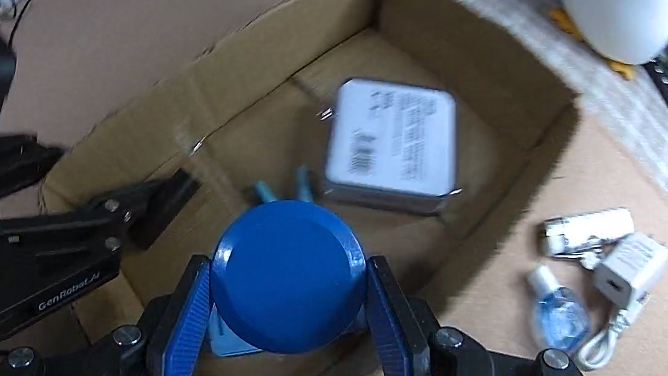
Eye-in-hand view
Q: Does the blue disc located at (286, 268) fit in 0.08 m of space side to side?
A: yes
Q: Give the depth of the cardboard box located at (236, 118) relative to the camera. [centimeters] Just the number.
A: 24.2
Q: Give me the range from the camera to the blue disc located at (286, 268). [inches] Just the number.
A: 4.3
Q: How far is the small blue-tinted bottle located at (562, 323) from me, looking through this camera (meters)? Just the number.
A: 0.160
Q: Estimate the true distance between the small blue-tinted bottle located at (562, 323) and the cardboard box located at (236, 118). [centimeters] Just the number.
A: 24.4
